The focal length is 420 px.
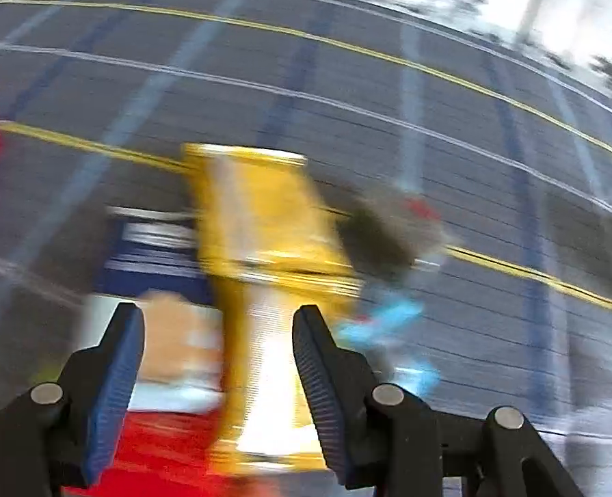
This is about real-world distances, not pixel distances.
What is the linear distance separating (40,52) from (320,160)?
29.1cm

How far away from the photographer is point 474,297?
0.798 ft

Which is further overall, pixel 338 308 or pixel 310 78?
pixel 310 78

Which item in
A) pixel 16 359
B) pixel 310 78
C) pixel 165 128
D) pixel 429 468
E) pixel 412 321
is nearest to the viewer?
pixel 429 468

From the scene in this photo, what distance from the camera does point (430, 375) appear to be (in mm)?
210

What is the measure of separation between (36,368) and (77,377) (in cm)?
12.9

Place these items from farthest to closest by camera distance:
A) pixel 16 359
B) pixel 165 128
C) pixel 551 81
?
pixel 551 81
pixel 165 128
pixel 16 359

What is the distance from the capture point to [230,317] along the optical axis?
0.18 meters

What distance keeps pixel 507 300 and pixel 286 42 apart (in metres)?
0.30

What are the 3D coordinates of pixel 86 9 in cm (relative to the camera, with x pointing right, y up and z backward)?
(-23.5, 26.6, -36.6)

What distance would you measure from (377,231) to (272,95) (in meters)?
0.15

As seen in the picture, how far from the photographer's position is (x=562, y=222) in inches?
11.69

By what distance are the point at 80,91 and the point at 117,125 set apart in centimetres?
6.1

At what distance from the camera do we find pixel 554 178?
326 mm

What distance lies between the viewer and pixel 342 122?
0.31m

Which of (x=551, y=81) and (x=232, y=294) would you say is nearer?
(x=232, y=294)

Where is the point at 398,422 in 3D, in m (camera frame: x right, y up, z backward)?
(0.019, -0.033, -0.075)

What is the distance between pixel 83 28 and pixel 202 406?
391mm

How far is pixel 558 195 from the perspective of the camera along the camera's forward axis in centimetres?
31.5

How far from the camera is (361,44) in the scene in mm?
390

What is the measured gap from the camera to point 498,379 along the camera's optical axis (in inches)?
8.47

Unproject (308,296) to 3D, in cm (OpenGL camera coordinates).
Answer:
(0.1, -2.3, -19.8)

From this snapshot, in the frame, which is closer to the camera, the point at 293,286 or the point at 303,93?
the point at 293,286
